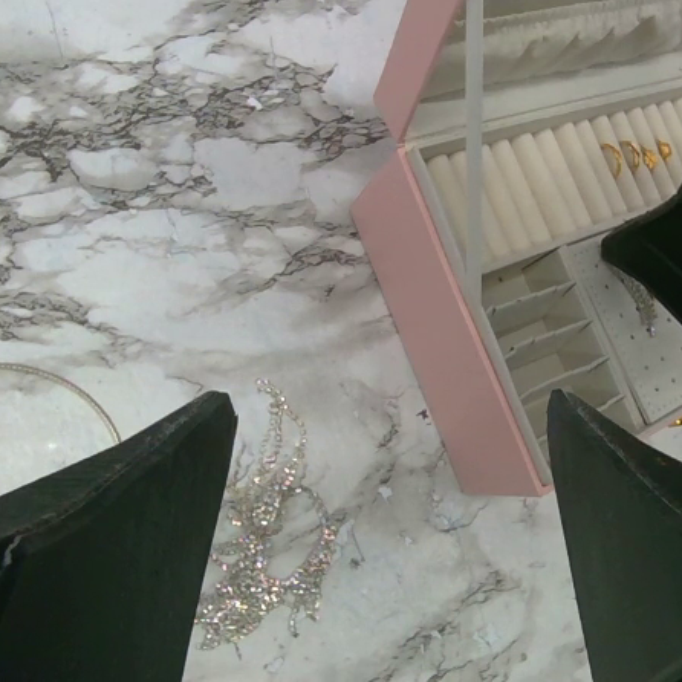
can u tell if the marble seen at <78, 146> is left or right of gripper -> To center on the marble seen at <78, 146>, the arm must translate left.
Give the along-axis distance from the fingertip plane to the marble seen at <78, 146>. -> The axial distance from the jaws to the marble seen at <78, 146> is 19.5 cm.
Work out how far the gripper fingertips are from the pink rectangular jewellery box seen at <565, 46>. -> The distance from the fingertips to the pink rectangular jewellery box seen at <565, 46> is 23.5 cm.
